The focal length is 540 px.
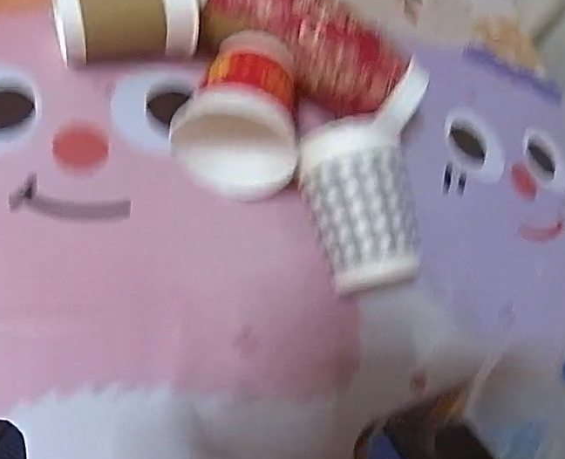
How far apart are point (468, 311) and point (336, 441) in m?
0.146

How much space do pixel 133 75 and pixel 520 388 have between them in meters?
0.304

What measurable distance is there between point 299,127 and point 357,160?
8.4cm

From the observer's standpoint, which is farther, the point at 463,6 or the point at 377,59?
the point at 463,6

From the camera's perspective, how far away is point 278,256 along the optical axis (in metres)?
0.330

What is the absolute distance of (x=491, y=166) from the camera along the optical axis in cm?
45.3

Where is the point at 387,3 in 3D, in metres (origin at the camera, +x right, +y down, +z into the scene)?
(0.112, -0.229, 0.506)

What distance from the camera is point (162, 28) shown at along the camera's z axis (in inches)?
12.61

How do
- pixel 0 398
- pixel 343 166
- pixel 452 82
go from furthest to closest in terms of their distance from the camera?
pixel 452 82 > pixel 343 166 > pixel 0 398

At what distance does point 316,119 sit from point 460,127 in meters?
0.160

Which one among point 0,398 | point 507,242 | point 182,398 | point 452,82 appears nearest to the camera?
point 0,398

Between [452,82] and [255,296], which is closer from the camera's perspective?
[255,296]

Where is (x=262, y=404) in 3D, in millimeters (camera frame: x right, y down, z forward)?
(-10, 97, 288)

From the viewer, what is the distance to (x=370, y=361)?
1.066ft

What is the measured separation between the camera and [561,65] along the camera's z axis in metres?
0.594

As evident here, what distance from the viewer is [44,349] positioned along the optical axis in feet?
0.834

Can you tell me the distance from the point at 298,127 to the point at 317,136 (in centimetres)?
6.7

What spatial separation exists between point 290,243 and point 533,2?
0.517 metres

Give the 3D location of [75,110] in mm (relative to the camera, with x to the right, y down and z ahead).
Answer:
(-130, -79, 321)

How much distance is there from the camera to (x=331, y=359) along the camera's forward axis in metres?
0.316

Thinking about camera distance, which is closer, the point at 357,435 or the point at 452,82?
the point at 357,435

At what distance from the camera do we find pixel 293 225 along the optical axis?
0.344 m

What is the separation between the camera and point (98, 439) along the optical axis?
246mm
